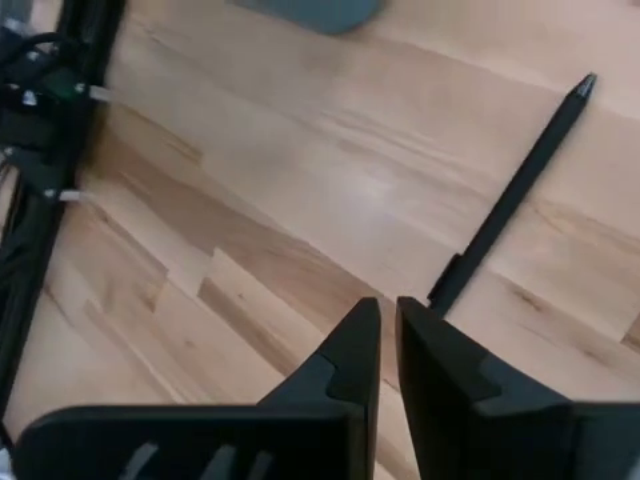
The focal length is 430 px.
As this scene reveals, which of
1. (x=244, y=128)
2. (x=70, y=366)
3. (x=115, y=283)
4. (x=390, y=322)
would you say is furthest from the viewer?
(x=70, y=366)

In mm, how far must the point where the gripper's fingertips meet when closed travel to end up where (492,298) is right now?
131

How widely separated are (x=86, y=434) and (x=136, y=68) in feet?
1.412

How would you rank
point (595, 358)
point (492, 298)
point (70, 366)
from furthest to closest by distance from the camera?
point (70, 366)
point (492, 298)
point (595, 358)

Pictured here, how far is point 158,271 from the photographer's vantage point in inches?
14.88

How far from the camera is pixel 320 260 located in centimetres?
28.0

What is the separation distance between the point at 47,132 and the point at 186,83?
0.535 ft

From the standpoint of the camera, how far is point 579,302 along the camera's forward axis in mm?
194

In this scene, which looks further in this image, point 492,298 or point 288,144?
point 288,144

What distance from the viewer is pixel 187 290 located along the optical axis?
356 millimetres

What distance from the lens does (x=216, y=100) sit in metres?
0.341

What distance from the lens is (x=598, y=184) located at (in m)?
0.191

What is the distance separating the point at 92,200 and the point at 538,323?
1.356 ft

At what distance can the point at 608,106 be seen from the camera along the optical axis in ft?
0.620

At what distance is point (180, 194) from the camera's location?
363mm

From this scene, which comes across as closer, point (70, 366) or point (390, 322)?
point (390, 322)

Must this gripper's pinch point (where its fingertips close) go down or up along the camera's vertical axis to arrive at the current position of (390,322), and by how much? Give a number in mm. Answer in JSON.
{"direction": "down", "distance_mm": 29}

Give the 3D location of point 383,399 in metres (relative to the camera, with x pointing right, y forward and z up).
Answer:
(0.038, 0.252, -0.094)

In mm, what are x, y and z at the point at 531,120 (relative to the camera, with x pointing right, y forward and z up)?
(105, 208, 60)

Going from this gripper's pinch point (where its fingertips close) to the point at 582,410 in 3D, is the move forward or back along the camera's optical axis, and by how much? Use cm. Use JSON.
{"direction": "back", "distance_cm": 7.3}

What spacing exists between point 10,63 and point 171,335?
0.301 meters

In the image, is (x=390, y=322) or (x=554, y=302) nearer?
(x=554, y=302)

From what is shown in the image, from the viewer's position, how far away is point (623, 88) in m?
0.186

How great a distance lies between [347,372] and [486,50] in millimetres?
214

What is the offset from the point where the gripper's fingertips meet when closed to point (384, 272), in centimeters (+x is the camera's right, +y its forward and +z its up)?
(2.1, 14.5, 0.0)

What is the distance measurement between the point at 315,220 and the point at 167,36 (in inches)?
8.93

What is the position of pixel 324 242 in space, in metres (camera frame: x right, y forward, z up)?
(0.004, 0.279, -0.001)
